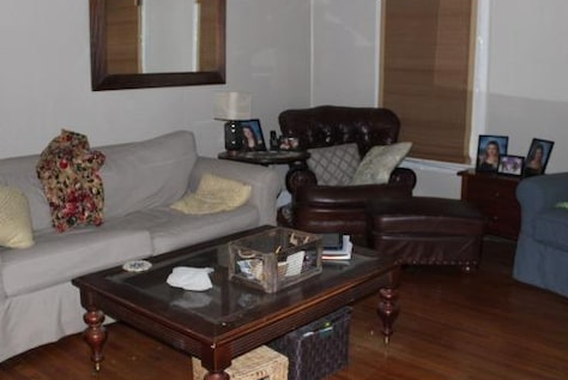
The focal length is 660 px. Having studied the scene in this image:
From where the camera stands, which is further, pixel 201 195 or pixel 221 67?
pixel 221 67

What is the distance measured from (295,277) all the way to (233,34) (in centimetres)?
309

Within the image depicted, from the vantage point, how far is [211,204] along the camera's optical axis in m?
4.43

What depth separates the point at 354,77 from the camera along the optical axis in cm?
618

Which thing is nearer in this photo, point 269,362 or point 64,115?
point 269,362

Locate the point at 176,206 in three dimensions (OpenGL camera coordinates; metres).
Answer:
(-0.73, -0.11, -4.48)

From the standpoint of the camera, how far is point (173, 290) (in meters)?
2.93

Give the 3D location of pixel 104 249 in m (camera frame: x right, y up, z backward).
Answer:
(-0.97, -0.32, -3.57)

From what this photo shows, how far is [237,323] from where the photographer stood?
8.46ft

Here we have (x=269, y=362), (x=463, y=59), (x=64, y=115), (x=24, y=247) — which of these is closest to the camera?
(x=269, y=362)

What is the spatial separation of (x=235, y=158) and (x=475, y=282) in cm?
204

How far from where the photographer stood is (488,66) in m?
5.36

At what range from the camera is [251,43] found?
574 centimetres

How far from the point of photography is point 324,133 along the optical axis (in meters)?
5.75

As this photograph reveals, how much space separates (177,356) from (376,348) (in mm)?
1038

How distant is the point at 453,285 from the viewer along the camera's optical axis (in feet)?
14.4

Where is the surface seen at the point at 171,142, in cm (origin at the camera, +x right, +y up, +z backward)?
(-81, 35, -471)

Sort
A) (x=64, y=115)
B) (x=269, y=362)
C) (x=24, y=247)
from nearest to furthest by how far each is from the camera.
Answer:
(x=269, y=362) → (x=24, y=247) → (x=64, y=115)

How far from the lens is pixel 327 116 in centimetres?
578

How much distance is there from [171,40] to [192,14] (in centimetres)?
31

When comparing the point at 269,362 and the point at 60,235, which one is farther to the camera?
the point at 60,235

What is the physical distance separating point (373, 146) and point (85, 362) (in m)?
3.16

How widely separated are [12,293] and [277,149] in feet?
9.10
